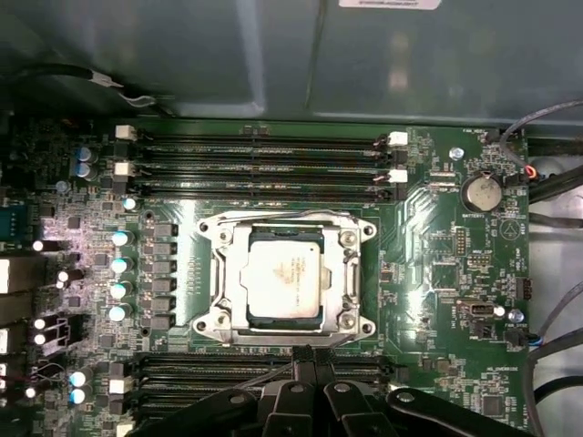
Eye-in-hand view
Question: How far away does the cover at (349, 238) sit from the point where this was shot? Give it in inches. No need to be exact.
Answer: About 8 in.

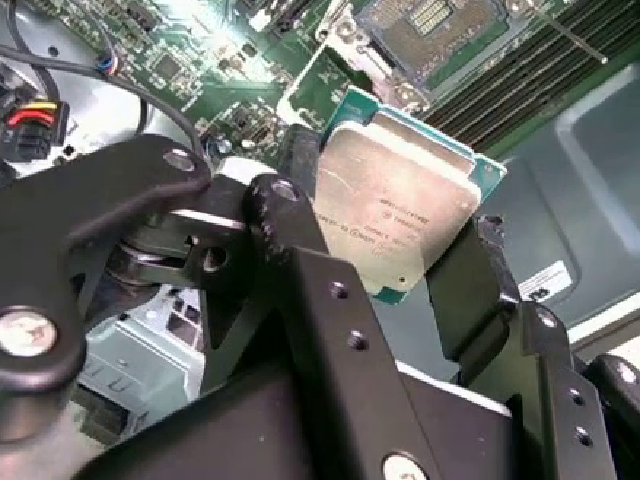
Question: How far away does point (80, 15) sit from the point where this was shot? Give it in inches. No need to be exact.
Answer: About 12 in.

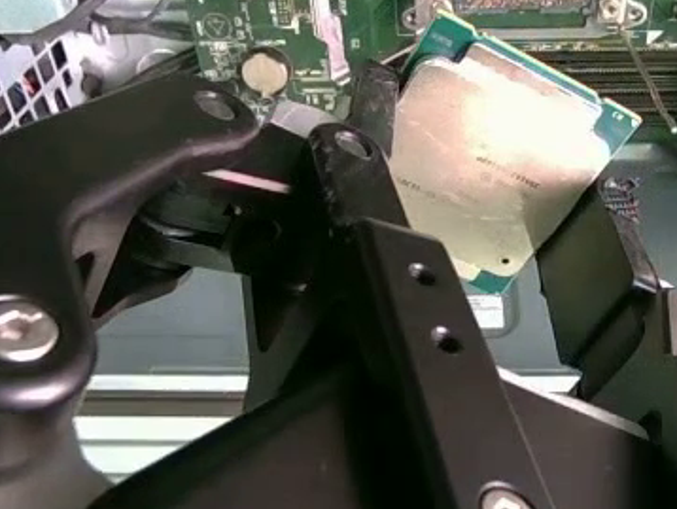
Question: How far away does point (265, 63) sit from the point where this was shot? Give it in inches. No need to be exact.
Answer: About 13 in.

